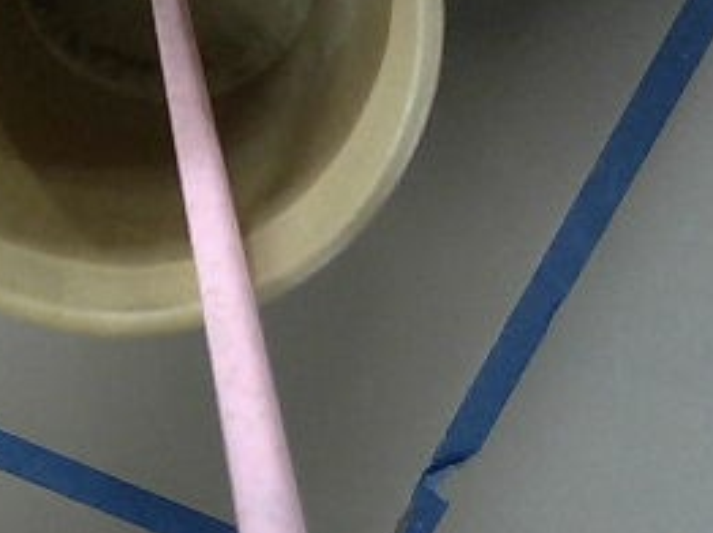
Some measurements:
<question>Compute the depth of point x=698, y=273 in camera coordinates. I need it in centimetres. No need to be exact. Answer in JSON.</question>
<answer>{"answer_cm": 31}</answer>
<question>Compute the depth of point x=589, y=531 in camera coordinates. I need it in centimetres. No need to be exact. Answer in JSON.</question>
<answer>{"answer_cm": 33}</answer>
<question>Compute the depth of point x=243, y=303 in camera coordinates. I need it in centimetres. No need to be exact. Answer in JSON.</question>
<answer>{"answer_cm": 16}</answer>
<question>Compute the depth of point x=39, y=224 in camera coordinates. I need it in centimetres. No need to be exact. Answer in JSON.</question>
<answer>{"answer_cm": 19}</answer>
<question>Compute the depth of point x=493, y=316 in camera coordinates. I need it in centimetres. No need to be exact. Answer in JSON.</question>
<answer>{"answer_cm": 31}</answer>
<question>Compute the depth of point x=259, y=422 in camera coordinates. I need it in centimetres. No need to be exact. Answer in JSON.</question>
<answer>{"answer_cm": 15}</answer>
<question>What is the distance between the camera and point x=368, y=262? I need it in centimetres. No need to be exact. Answer in JSON.</question>
<answer>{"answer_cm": 30}</answer>
<question>I'm wondering how far point x=493, y=316 is from point x=589, y=531. I need it in centimetres. No need to be exact. Answer in JSON.</question>
<answer>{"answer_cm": 6}</answer>
